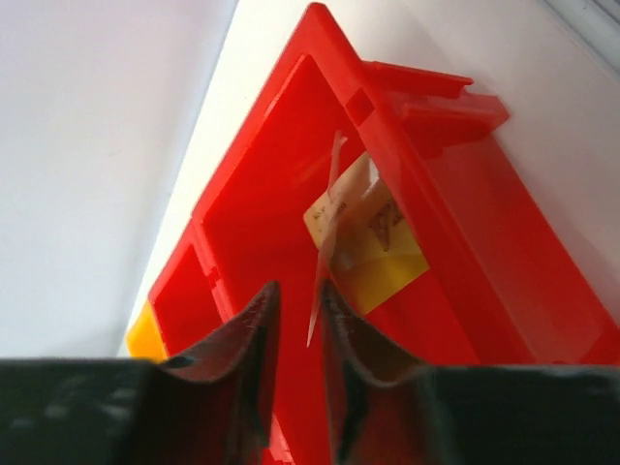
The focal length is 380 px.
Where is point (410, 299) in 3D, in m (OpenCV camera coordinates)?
(0.049, 0.031, 0.183)

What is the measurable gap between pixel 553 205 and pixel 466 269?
78mm

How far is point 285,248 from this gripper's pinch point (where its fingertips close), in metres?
0.053

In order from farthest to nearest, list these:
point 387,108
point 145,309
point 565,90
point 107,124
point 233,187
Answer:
point 107,124, point 145,309, point 233,187, point 565,90, point 387,108

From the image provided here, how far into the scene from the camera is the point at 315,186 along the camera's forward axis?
0.186 meters

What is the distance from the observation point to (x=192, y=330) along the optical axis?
26.6 centimetres

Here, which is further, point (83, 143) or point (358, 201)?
point (83, 143)

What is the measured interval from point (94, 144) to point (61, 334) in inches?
18.85

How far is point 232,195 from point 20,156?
0.272 meters

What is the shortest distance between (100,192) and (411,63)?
14.26 inches

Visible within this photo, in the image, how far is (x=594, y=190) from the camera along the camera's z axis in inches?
4.87

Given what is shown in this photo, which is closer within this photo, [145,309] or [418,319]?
[418,319]

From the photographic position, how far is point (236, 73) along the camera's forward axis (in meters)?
0.286

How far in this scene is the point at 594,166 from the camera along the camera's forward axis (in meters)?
0.123

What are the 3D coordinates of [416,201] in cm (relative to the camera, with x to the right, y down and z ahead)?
(2.5, -0.8, 8.8)

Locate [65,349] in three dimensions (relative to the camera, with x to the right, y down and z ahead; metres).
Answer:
(-0.479, 0.222, 0.735)

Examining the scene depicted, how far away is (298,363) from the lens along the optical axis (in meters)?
0.172

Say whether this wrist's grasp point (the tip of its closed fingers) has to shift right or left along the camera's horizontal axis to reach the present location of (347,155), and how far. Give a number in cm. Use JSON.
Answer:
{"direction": "right", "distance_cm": 2.0}

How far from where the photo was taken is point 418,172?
8.7cm

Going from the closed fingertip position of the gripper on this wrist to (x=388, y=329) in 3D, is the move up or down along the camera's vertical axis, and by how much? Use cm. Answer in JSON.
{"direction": "down", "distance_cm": 2.8}

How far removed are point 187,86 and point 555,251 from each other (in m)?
0.321

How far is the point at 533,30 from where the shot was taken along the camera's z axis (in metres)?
0.130

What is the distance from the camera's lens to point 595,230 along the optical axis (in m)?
0.125

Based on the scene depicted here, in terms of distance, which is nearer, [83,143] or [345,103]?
[345,103]

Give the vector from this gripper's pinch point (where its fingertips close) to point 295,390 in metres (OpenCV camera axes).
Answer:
(-0.002, 0.047, 0.016)

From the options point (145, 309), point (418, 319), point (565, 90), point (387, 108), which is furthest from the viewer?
point (145, 309)

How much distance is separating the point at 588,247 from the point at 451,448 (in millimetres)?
129
